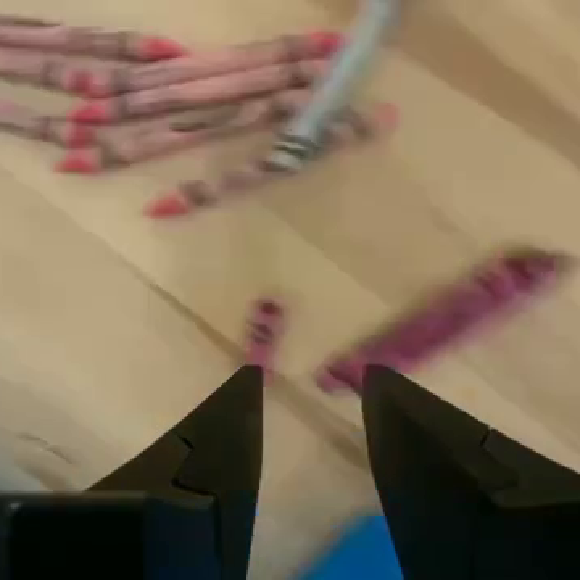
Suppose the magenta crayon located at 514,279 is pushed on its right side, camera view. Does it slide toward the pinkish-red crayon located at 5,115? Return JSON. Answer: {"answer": "yes"}
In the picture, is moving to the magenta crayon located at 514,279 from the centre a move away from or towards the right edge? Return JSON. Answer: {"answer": "towards"}
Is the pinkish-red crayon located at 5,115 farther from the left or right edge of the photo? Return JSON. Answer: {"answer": "right"}
